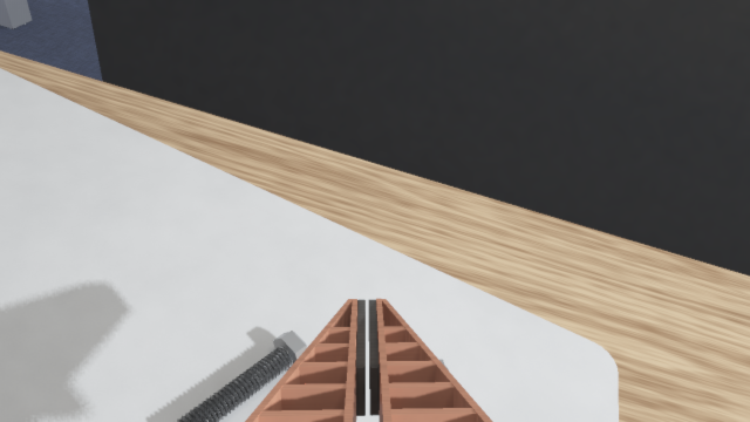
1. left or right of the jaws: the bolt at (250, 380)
Left
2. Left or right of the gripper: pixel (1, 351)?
Left
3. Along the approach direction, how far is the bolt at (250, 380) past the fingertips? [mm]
Approximately 60 mm
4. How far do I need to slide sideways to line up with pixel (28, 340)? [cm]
Left: 15.9 cm
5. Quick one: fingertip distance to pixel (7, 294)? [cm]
Approximately 20.5 cm
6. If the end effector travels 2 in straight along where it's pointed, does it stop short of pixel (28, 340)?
Yes
